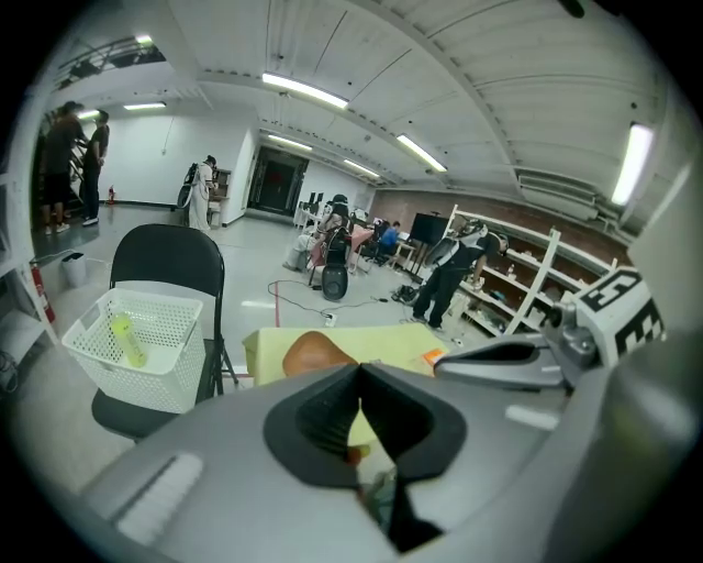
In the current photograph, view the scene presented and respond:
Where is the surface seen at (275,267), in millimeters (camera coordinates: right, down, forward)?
(-1141, -196, 2161)

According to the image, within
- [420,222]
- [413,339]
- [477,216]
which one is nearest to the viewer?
[413,339]

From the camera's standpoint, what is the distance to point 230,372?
59.1cm

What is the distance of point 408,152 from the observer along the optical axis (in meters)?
2.914

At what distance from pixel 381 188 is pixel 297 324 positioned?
6.032m

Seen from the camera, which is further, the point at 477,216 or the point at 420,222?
the point at 420,222

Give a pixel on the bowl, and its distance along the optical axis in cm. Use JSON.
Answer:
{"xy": [317, 355], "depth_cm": 54.4}

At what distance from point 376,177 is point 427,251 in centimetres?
322.2

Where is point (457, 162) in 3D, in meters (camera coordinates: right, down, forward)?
(2.093, -2.507, 2.709)

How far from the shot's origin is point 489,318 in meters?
2.487

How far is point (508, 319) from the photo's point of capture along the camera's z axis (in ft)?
7.918

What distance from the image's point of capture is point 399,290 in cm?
266.4

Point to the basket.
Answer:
[165, 319]

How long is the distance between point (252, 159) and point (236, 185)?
145.2 centimetres

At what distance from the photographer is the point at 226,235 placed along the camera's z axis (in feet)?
8.765

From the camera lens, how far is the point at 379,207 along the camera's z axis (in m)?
6.078

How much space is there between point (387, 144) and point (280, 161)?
360.3 cm

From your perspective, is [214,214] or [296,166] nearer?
[214,214]

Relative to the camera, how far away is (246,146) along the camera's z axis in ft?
9.392
